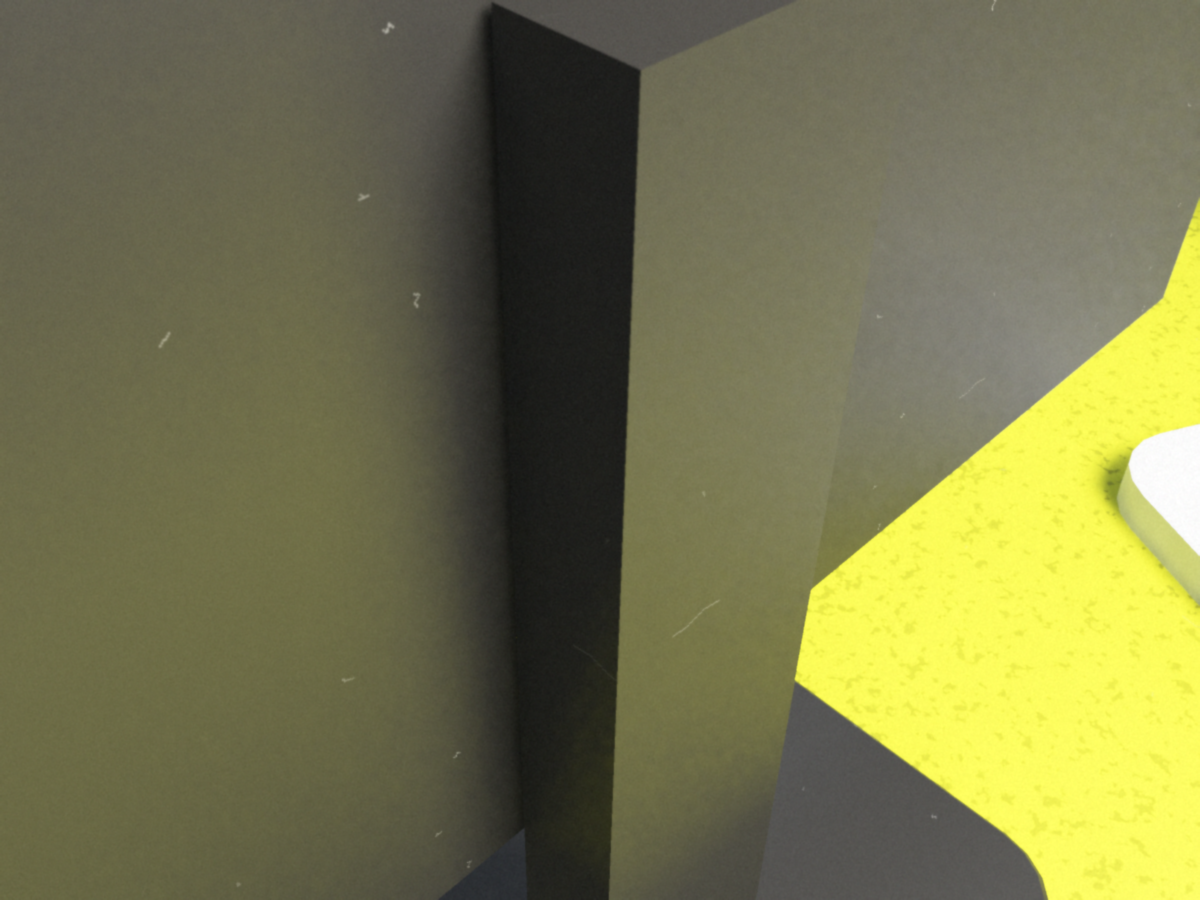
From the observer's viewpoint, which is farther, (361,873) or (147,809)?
(361,873)

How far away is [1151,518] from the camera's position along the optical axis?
18.89 inches

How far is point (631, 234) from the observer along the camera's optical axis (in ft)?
0.531

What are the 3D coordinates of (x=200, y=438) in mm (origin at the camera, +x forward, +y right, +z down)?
(163, -49, -1)

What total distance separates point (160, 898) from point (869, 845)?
0.765 ft

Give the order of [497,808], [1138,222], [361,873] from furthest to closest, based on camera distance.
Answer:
[1138,222] > [497,808] > [361,873]

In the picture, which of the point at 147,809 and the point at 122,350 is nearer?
the point at 122,350

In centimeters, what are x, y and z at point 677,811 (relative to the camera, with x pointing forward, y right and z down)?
(26.8, 1.6, 7.3)

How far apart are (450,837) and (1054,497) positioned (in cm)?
32.2

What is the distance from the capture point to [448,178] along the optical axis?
17.2cm

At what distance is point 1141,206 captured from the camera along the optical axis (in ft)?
1.223

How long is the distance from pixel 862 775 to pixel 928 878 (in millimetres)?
37

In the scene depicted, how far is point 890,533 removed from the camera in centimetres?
48.9

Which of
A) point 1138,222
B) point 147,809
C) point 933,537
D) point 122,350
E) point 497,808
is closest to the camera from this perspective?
point 122,350

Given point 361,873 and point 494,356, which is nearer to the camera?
point 494,356

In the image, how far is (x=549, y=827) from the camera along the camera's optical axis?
0.269 meters

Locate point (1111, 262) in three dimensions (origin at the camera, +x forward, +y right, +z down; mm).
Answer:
(378, 145, -53)

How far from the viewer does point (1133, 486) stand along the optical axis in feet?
1.599

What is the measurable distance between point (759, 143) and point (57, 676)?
111 millimetres

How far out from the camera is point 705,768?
26.7 centimetres

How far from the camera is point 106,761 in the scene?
0.179 m

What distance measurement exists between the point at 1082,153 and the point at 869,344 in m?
0.084

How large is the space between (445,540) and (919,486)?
181mm
